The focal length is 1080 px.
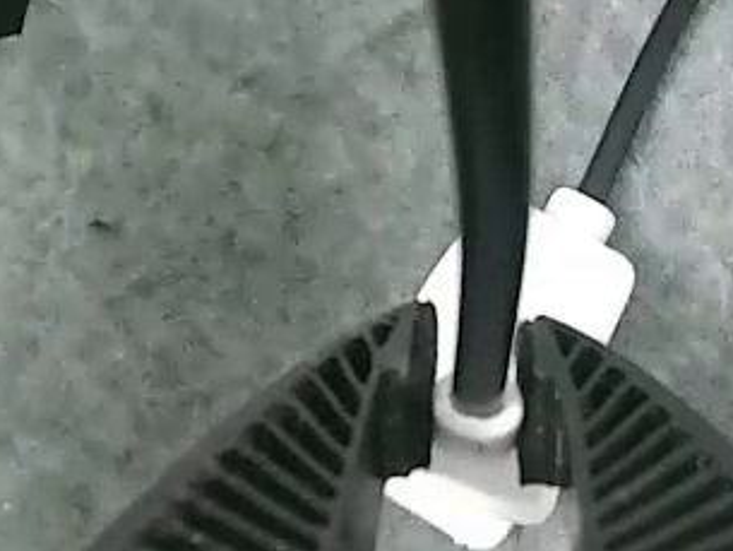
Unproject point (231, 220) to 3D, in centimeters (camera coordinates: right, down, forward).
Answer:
(-2.4, -1.0, 20.0)

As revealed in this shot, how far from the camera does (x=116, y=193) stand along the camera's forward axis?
0.206 metres

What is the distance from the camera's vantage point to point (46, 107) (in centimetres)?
21.3

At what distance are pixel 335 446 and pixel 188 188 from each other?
10.5 centimetres

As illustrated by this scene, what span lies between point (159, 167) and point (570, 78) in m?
0.076

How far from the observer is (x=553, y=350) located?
0.123 m

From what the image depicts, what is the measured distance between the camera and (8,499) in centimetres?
19.7

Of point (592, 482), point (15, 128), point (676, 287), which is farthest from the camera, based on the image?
point (15, 128)

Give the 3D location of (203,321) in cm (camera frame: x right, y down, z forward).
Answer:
(-2.8, 0.8, 19.7)

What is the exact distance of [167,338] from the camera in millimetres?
198

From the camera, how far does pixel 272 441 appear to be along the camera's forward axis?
0.107 m

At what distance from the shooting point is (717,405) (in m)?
0.175

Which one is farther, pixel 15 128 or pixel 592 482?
pixel 15 128

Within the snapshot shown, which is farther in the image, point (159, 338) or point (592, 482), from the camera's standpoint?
point (159, 338)

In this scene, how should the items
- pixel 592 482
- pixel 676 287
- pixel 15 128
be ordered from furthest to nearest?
pixel 15 128, pixel 676 287, pixel 592 482

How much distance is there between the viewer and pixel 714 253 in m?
0.180

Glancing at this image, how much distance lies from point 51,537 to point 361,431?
0.102 m

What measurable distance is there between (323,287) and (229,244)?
0.062ft

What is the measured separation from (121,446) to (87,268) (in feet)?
0.105

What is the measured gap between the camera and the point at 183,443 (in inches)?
7.59

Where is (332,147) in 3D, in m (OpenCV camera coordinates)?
(-0.006, -0.023, 0.199)

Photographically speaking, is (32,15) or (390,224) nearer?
(390,224)
